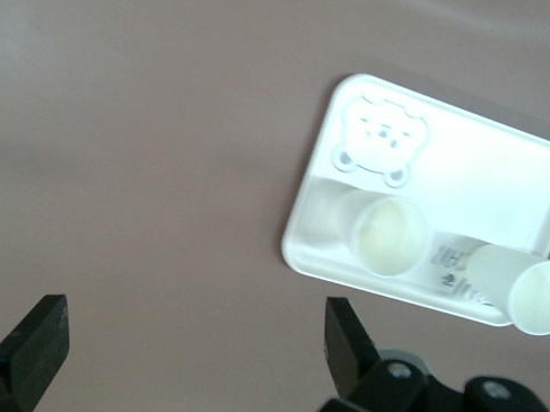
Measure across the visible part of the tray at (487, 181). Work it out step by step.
Physical size: about 21.9 cm
Opposite edges: (398, 298), (465, 111)
Size in the image = sqrt((465 - 398)^2 + (298 - 111)^2) = 199 px
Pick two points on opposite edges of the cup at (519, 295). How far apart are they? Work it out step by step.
Physical size: about 6.8 cm
Opposite edges: (512, 320), (532, 254)
Size in the image = sqrt((532 - 512)^2 + (320 - 254)^2) = 69 px
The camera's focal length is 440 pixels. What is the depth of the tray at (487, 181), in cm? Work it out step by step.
Distance from the camera = focal length * physical size / size in the image = 440 * 21.9 / 199 = 48.4 cm
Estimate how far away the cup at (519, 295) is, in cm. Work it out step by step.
Distance from the camera = focal length * physical size / size in the image = 440 * 6.8 / 69 = 43.4 cm
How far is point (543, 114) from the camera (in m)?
0.488
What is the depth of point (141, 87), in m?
0.434
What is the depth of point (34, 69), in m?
0.420
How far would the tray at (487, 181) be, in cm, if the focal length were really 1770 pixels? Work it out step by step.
Distance from the camera = focal length * physical size / size in the image = 1770 * 21.9 / 199 = 194.8 cm
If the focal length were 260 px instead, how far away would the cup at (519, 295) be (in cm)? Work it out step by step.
Distance from the camera = focal length * physical size / size in the image = 260 * 6.8 / 69 = 25.6 cm
